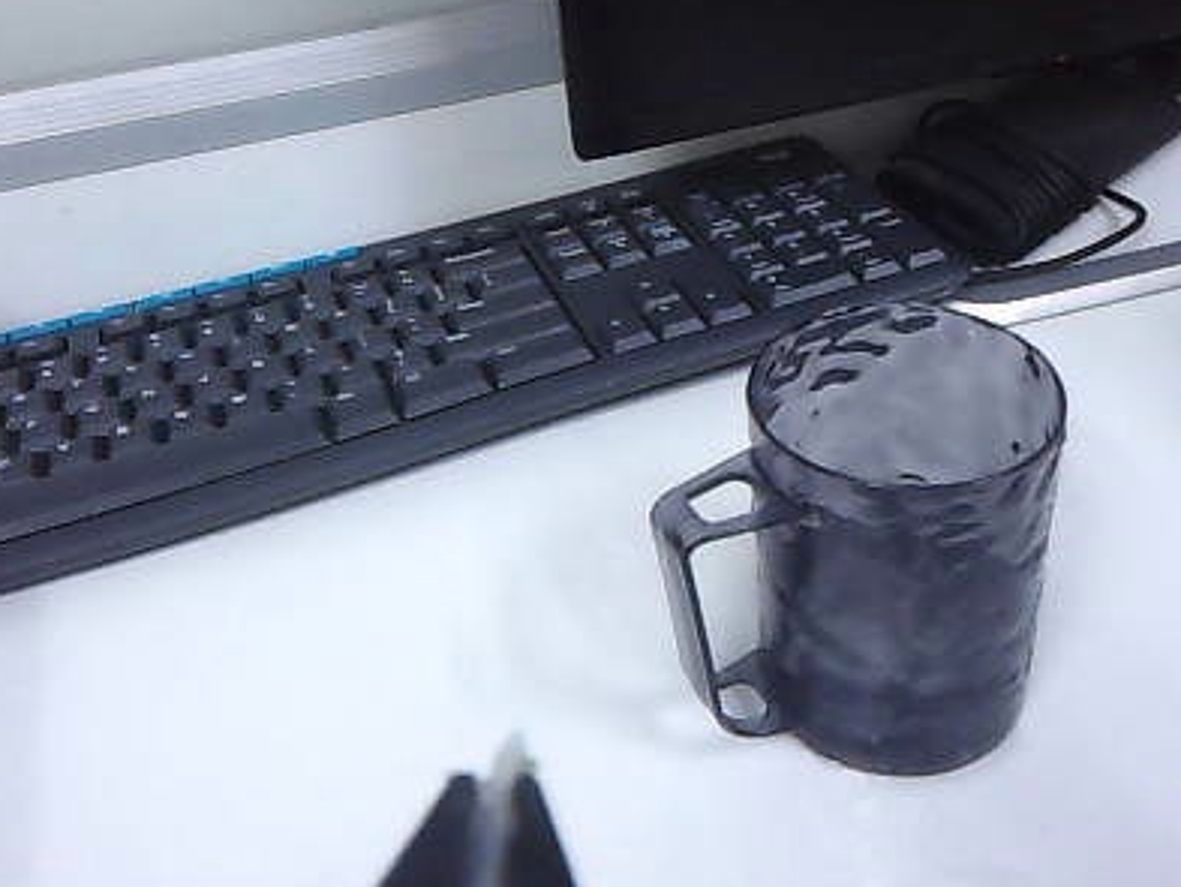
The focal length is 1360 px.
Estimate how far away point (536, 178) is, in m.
0.593
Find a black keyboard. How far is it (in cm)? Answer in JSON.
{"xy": [16, 458], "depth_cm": 45.8}
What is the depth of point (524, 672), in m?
0.392
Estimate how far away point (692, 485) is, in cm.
32.8
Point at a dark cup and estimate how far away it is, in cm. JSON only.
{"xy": [912, 419], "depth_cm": 39.0}
